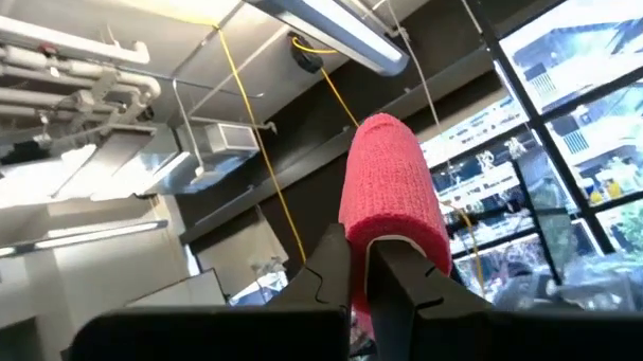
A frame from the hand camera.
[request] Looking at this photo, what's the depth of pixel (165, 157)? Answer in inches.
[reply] 141.3 inches.
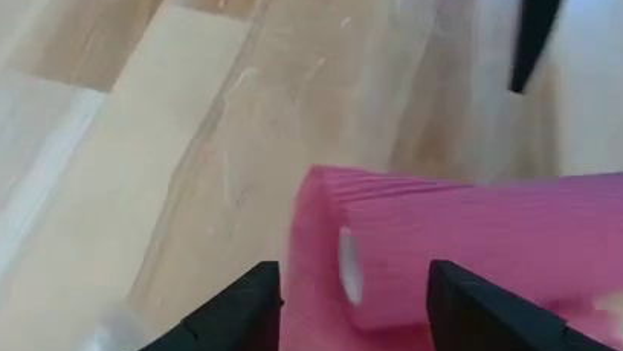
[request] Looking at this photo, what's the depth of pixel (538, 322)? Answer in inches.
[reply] 2.8 inches.
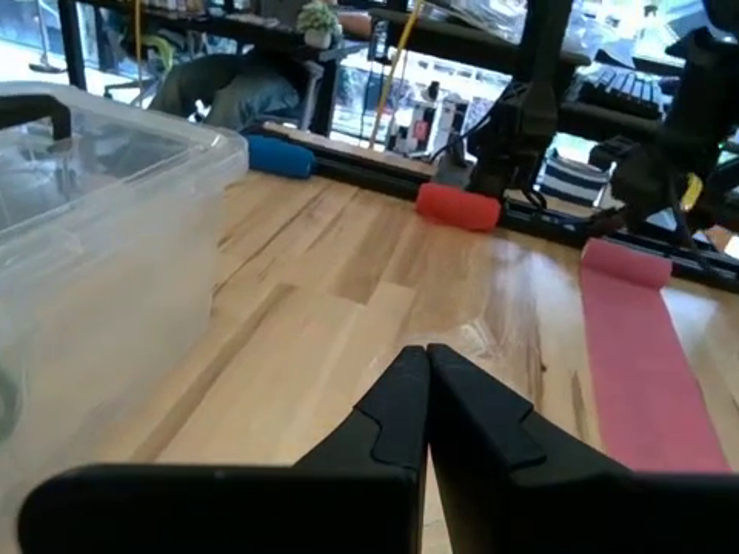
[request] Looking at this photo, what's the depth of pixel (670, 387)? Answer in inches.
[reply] 18.8 inches.
